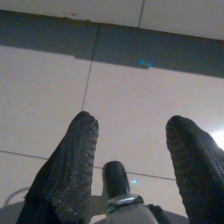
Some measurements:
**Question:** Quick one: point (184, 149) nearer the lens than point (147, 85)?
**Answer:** yes

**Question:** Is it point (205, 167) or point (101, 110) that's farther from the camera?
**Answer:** point (101, 110)

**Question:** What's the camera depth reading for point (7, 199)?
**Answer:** 584 mm

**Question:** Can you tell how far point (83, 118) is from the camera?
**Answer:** 87 mm

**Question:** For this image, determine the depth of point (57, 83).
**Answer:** 687 mm

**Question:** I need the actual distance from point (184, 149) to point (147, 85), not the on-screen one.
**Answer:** 619 mm

